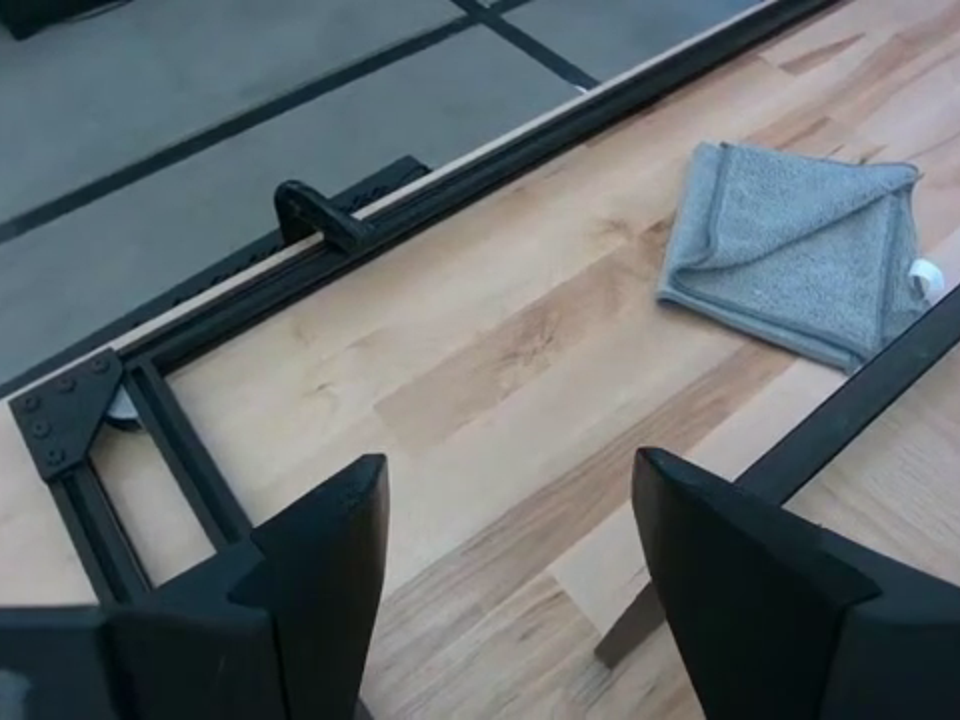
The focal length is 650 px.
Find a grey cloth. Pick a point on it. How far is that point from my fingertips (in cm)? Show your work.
Where the fingertips would meet: pixel (508, 479), depth ≈ 11.0 cm
Grey cloth: pixel (791, 257), depth ≈ 42.0 cm
Ahead = object depth - fingertip depth = 42.0 - 11.0 = 31.0 cm
Right of the fingertips ≈ 21.3 cm
Down from the fingertips ≈ -9.0 cm
Distance = √(ahead² + right² + down²) = √(31.0² + 21.3² + (-9.0)²) = 38.7 cm
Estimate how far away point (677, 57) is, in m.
0.543
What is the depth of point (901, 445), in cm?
19.6
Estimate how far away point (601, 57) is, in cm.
199.2
